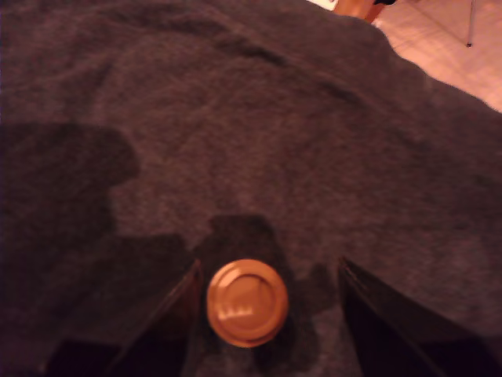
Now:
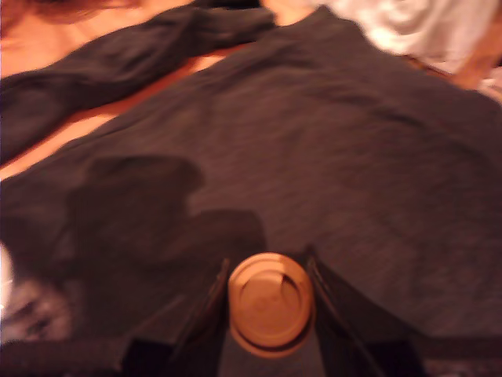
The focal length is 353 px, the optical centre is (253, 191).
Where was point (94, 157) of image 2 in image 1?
out of view
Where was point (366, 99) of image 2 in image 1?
[207, 25]
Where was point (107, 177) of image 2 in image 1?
out of view
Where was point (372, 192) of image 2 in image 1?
[212, 160]
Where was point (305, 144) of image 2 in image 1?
[110, 91]
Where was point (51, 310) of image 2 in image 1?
out of view
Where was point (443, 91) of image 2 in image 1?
[309, 15]
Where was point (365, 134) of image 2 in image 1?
[204, 75]
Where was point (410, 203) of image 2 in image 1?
[267, 172]
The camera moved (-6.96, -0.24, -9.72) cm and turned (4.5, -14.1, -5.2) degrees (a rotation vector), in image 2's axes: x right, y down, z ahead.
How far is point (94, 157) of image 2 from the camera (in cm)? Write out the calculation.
Match in image 1: out of view, so can't triangulate
Depth by eye ≈ 30.5 cm
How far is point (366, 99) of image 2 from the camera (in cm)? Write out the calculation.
Match in image 1: (207, 25)
Lens distortion: small
Corrected for the turn = (207, 25) rotated by (-4.5, 14.1, 5.2) degrees = (308, 58)
Disparity in x = 308 - 366 = -58 px
Pixels from centre = 308 - 253 = 55 px
Depth = (focal length × move right - pixels from centre × move ahead) / disparity = (353 × (-6.96) - 55 × (-9.72)) / (-58) = (-2456.88 - (-534.6)) / (-58) = -1922.28 / (-58) = 33.1 cm
